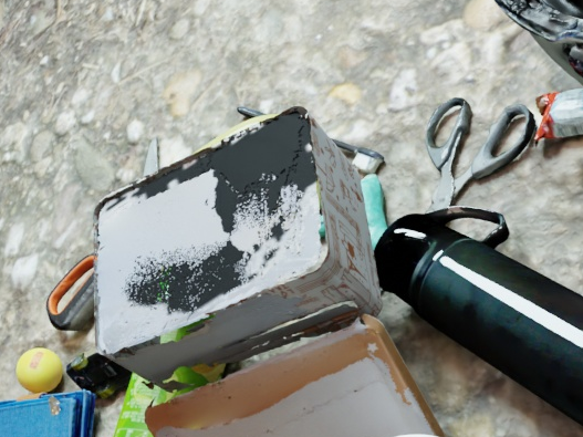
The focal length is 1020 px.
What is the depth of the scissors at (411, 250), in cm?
75.4
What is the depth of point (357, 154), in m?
0.852
